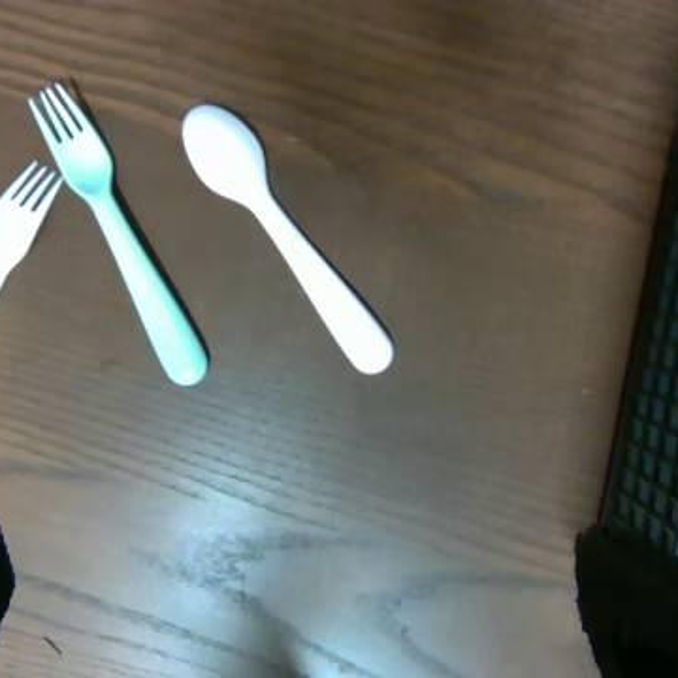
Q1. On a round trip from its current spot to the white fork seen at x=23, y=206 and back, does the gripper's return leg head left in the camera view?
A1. no

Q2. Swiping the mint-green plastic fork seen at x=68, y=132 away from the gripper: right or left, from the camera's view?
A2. left

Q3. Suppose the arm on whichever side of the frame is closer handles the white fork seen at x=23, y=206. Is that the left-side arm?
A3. yes

